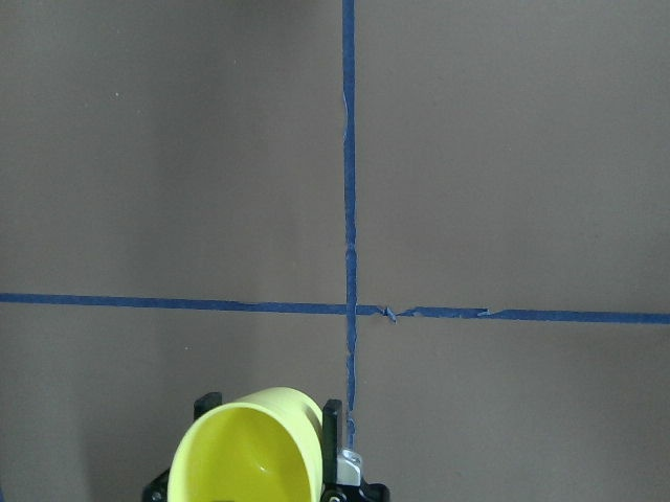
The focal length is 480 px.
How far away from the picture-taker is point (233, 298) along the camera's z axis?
469mm

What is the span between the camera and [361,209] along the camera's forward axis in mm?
439

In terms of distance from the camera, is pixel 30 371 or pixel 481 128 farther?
pixel 30 371

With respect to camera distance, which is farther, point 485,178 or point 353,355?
point 353,355

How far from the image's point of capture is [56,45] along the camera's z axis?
0.44 meters

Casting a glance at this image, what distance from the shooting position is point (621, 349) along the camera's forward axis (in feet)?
1.43

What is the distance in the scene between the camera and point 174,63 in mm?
434

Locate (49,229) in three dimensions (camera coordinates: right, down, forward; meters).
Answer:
(-0.283, -0.020, 0.477)

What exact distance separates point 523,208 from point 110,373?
1.430 feet

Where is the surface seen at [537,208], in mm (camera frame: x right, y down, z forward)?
(175, -36, 422)

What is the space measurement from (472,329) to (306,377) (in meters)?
0.17

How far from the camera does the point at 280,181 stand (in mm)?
443

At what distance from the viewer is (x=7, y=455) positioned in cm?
53.1

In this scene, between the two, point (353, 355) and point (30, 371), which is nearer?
point (353, 355)

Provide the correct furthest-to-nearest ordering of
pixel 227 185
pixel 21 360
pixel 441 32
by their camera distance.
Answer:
pixel 21 360
pixel 227 185
pixel 441 32

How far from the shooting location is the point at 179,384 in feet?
1.61

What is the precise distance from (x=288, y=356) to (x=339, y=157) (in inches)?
7.77

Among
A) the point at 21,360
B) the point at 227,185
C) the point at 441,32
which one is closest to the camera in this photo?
the point at 441,32

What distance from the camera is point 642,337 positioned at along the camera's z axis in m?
0.43

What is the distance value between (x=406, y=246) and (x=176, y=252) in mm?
220

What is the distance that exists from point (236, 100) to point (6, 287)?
307mm

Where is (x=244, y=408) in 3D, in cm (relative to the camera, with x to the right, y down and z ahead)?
(-4.8, 8.4, 25.4)

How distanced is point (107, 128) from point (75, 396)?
281 millimetres
